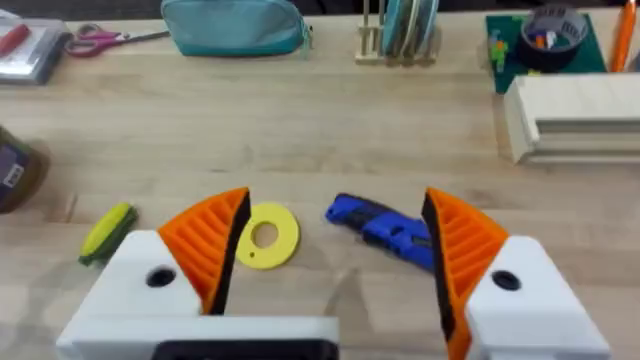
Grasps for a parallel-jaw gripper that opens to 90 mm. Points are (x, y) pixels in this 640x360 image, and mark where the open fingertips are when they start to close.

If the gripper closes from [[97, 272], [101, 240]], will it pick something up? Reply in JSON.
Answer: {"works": false, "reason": "finger_hits_object"}

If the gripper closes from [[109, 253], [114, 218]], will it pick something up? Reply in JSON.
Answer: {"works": false, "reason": "too_narrow"}

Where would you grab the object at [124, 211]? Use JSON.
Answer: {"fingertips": [[82, 243], [139, 232]]}

